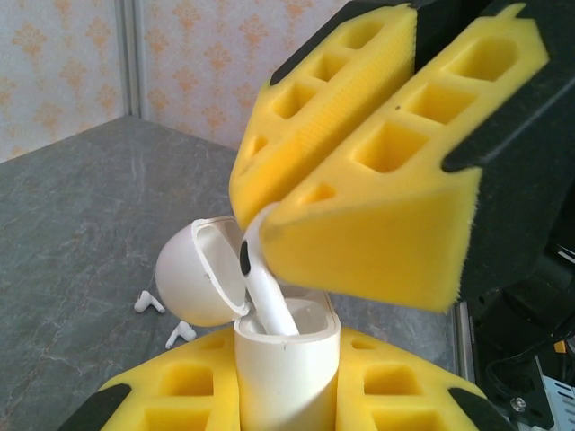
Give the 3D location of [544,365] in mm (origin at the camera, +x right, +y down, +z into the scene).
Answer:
(314, 180, 421)

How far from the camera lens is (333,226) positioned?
0.200ft

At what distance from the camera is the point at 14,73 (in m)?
0.556

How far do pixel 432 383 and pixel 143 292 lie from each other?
0.370m

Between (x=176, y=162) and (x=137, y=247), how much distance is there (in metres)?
0.234

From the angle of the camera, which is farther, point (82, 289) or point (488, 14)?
point (82, 289)

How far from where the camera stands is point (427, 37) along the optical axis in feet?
0.278

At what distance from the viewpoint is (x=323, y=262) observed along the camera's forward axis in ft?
0.218

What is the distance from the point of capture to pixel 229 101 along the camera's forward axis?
2.439 feet

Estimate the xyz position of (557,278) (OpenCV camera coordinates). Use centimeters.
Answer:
(25.7, 5.9, 32.8)

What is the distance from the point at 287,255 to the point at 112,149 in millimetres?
670

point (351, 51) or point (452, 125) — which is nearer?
point (452, 125)

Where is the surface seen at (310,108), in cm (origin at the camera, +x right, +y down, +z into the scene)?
(0.6, -2.4, 7.9)

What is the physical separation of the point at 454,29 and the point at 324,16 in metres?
0.596

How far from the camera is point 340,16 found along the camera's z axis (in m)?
0.096

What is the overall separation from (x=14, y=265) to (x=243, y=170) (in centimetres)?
43.9

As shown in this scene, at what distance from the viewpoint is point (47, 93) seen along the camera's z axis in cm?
61.9

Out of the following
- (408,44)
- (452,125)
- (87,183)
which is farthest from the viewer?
(87,183)

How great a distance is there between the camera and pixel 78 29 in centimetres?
63.5

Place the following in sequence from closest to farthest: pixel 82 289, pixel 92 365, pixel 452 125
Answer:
pixel 452 125 < pixel 92 365 < pixel 82 289

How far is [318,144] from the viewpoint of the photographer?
0.081 metres

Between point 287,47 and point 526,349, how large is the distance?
588 millimetres

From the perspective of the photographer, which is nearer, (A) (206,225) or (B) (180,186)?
(A) (206,225)
